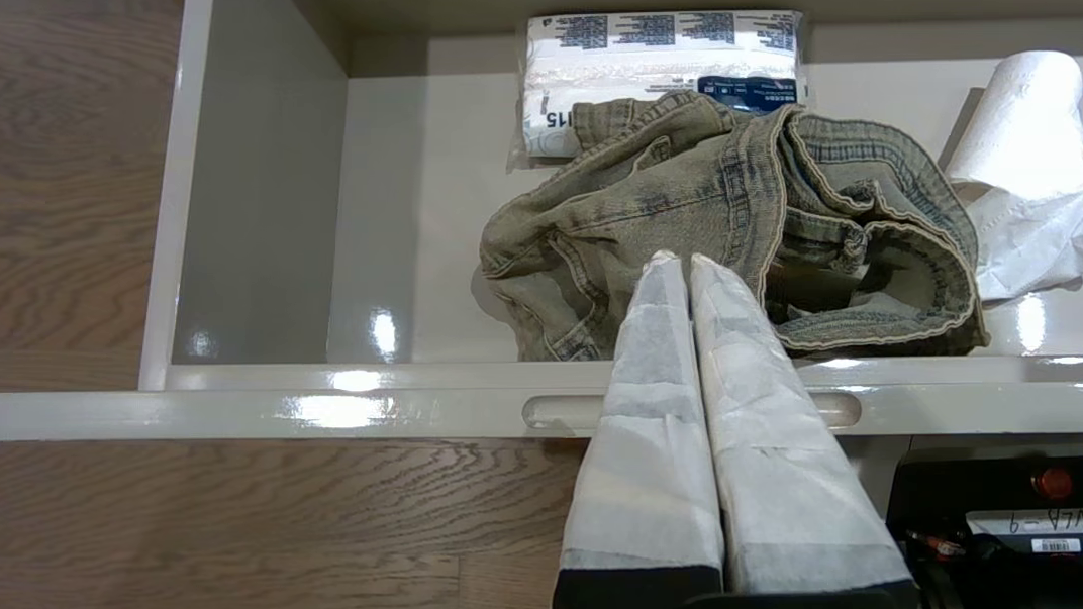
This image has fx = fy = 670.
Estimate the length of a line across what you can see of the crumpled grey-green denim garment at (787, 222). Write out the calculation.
Actual size ≈ 29.9 cm
Edge pixels: (485, 227), (971, 220)
Apparent size = √((971 - 485)² + (227 - 220)²) = 486 px
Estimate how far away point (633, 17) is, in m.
0.451
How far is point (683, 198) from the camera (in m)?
0.314
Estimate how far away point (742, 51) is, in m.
0.440
